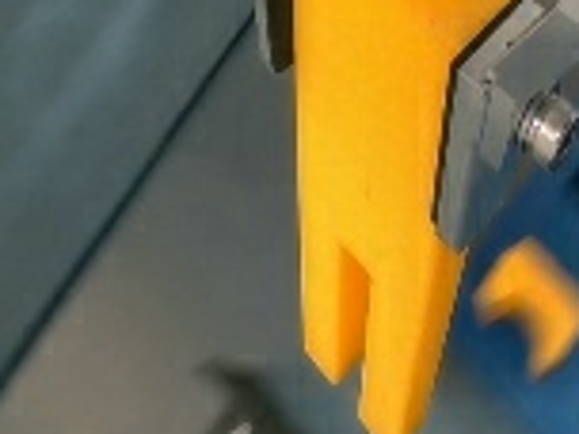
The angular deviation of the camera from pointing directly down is 25°.
